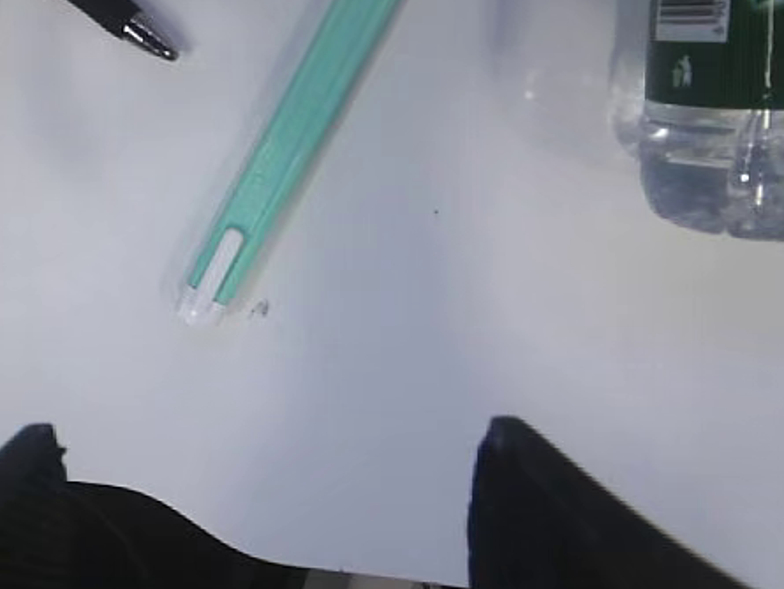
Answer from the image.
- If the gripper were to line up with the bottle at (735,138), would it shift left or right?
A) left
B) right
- B) right
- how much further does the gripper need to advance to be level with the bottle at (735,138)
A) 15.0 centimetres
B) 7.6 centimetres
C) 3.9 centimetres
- B) 7.6 centimetres
